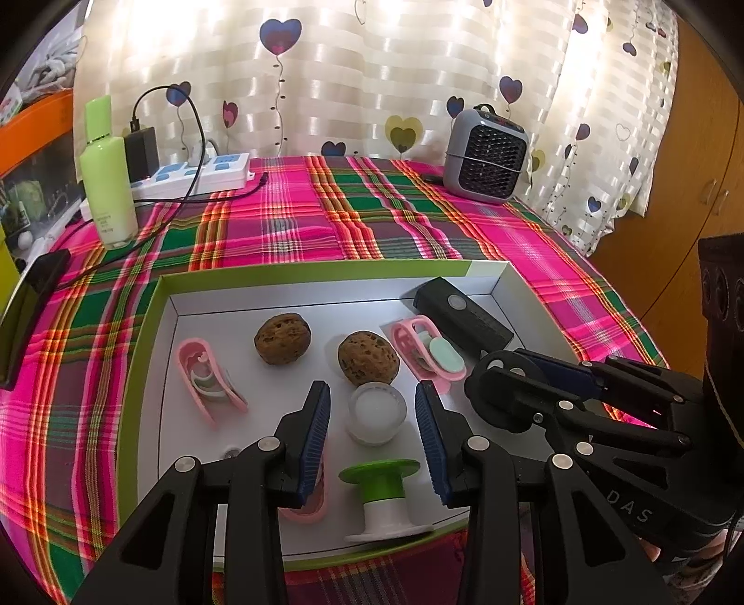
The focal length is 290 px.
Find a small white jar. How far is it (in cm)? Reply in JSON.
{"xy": [375, 412], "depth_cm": 12.3}
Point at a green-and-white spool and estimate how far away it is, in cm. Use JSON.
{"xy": [384, 489], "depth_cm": 9.3}
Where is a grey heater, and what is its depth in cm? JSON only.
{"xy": [486, 156], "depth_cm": 31.8}
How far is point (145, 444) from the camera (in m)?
0.091
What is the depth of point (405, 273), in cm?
18.0
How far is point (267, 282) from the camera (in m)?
0.158
